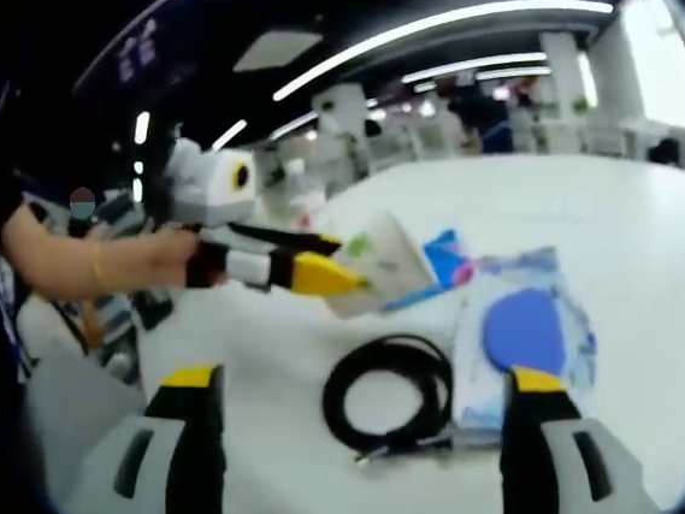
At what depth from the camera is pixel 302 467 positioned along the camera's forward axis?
0.142 metres

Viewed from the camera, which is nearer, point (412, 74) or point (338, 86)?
point (412, 74)

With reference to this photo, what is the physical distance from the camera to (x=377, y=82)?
3725 millimetres

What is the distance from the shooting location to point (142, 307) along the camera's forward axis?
1.487ft

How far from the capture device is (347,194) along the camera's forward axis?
2.904 feet

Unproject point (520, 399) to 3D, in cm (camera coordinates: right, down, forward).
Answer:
(6.2, 5.1, 6.4)

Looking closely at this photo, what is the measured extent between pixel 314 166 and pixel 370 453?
3.261m

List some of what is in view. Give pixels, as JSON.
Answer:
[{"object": "coiled cable", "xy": [389, 394]}]

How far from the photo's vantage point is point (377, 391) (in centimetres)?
18.8

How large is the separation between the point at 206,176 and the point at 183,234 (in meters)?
0.053

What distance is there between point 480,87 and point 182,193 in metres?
3.431

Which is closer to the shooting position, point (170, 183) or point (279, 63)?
point (170, 183)

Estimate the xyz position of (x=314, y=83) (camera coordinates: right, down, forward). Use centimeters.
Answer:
(-56.7, -321.7, 395.8)

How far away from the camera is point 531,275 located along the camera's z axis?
21.9 centimetres

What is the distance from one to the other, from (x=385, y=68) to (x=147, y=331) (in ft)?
15.823

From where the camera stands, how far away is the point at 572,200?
33.6cm

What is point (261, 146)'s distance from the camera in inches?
176.54

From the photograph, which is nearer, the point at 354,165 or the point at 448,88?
the point at 448,88
